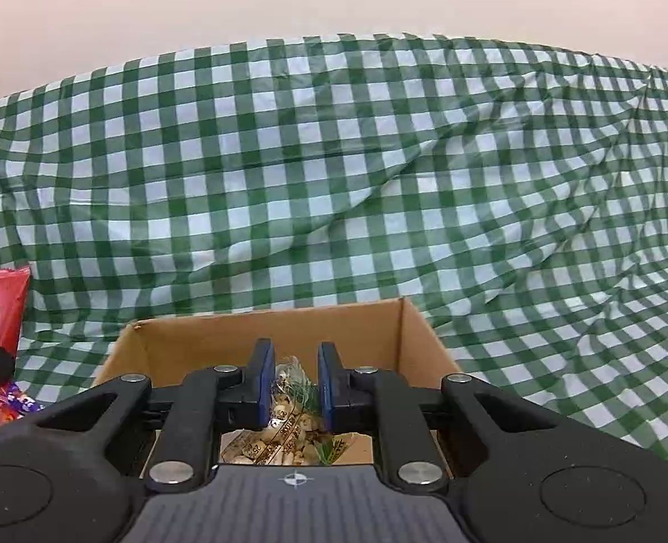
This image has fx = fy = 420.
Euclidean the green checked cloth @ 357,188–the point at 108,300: 0.43 metres.
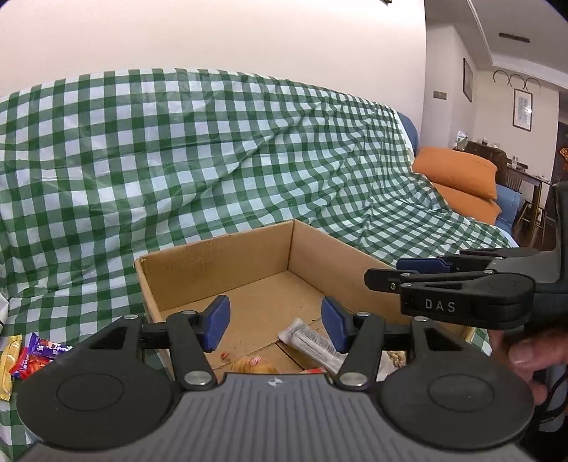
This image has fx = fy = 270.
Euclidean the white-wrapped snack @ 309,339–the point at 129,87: 0.62 metres.
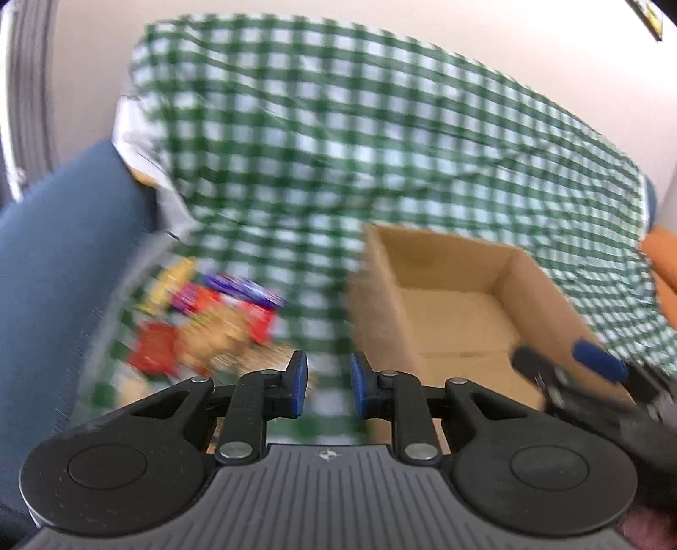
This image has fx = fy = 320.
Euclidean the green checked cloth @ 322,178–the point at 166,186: 0.29 metres.
